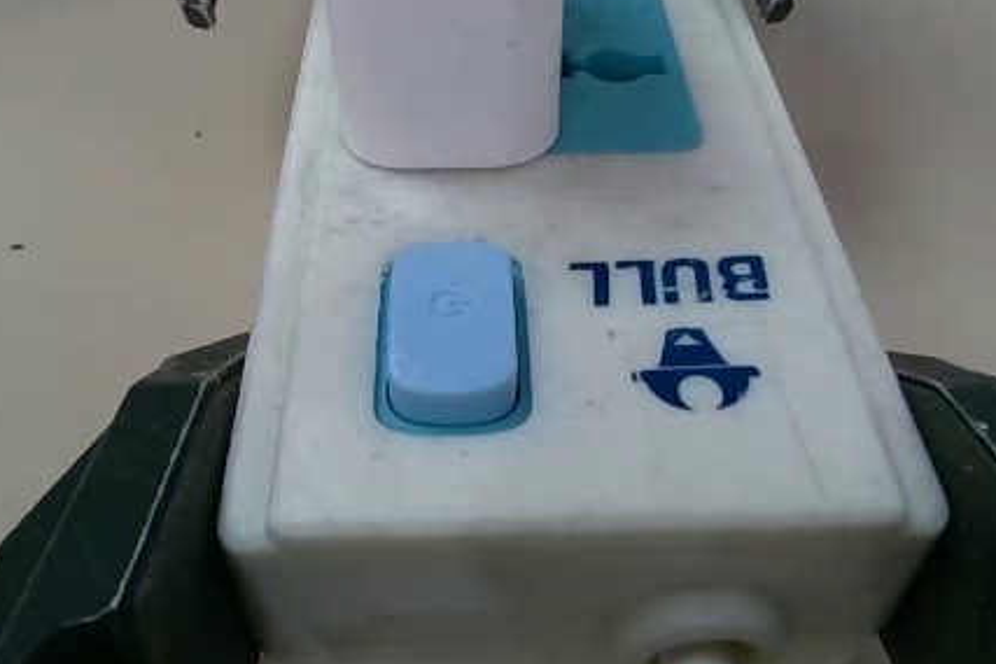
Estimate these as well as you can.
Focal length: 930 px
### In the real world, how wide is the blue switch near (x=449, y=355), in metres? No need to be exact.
0.01 metres

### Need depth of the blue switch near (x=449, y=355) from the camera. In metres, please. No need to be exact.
0.07 metres

